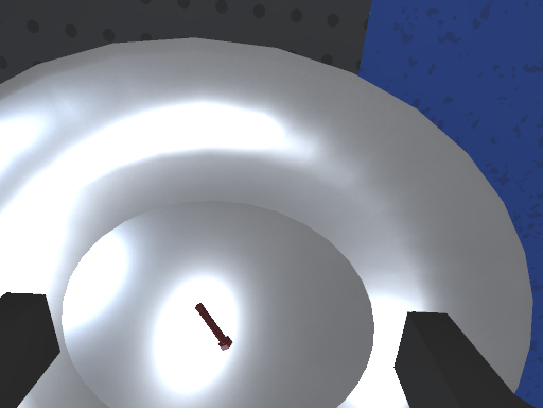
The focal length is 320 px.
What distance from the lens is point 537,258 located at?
0.386 feet

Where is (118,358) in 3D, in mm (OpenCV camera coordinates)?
(-60, 60, 125)

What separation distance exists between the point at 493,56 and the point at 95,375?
17.7 cm

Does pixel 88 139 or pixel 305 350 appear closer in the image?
pixel 88 139

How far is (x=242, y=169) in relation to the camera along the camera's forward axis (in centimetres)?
9.4

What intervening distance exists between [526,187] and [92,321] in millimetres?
159

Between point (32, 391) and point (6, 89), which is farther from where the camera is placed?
point (32, 391)

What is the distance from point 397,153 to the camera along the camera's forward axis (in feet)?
0.273

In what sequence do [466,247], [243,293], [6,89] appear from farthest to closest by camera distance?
[243,293] > [466,247] > [6,89]

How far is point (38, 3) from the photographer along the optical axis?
86 millimetres

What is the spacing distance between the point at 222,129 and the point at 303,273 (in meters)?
0.057

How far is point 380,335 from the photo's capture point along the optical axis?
0.399 feet

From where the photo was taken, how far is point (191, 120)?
0.083 metres

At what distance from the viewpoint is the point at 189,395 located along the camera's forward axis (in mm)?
133

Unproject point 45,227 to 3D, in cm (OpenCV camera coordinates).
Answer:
(-7.0, 0.7, 9.9)

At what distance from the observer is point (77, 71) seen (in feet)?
0.238

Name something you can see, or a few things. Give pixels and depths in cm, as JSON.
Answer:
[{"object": "bolt", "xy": [214, 327], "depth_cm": 11.6}, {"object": "plate", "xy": [243, 230], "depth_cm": 10.6}]
